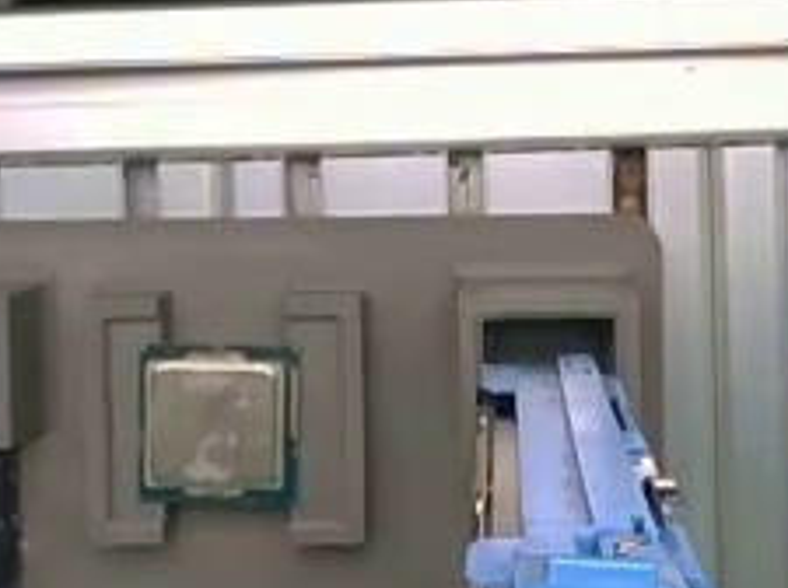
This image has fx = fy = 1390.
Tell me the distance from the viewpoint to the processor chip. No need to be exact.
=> 32 centimeters
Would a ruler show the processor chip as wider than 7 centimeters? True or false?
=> False
